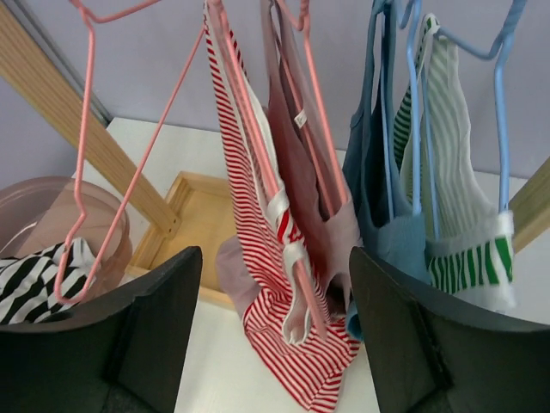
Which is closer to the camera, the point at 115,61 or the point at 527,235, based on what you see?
the point at 527,235

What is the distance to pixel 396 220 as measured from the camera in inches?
7.63

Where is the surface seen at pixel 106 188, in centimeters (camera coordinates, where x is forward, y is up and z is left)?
(78.5, 5.2, 40.2)

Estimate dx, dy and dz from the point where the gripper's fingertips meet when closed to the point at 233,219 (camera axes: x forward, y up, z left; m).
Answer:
(0.545, 0.000, 0.091)

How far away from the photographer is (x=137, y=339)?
8.1 cm

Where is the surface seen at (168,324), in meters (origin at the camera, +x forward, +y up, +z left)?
(0.103, -0.035, 0.034)

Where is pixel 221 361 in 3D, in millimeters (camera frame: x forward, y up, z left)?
(561, -254, 96)

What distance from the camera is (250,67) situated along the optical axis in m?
0.63

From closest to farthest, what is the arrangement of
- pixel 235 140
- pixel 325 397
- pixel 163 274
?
pixel 163 274, pixel 235 140, pixel 325 397

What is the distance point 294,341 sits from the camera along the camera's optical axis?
0.35m

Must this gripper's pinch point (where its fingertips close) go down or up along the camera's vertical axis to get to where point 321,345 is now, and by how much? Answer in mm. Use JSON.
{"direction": "down", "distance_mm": 187}

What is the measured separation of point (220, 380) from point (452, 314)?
0.55m

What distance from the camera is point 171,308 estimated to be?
0.350 ft

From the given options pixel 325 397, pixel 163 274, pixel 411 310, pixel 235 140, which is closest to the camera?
pixel 411 310

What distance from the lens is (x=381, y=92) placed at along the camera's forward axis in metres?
0.33

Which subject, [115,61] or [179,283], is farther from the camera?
[115,61]

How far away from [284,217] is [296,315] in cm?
15.4

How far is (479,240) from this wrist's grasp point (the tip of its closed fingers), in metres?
0.11

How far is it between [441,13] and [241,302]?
0.51m

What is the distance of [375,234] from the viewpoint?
242 millimetres

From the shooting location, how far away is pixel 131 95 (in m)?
0.81

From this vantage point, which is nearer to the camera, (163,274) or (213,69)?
(163,274)

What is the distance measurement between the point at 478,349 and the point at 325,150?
212mm

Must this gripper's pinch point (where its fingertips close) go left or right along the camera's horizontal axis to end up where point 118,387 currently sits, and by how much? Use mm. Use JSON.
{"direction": "left", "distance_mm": 33}

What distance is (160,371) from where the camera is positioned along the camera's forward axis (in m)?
0.10

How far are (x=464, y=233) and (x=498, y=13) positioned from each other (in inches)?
15.93

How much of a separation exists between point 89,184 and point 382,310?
68.9cm
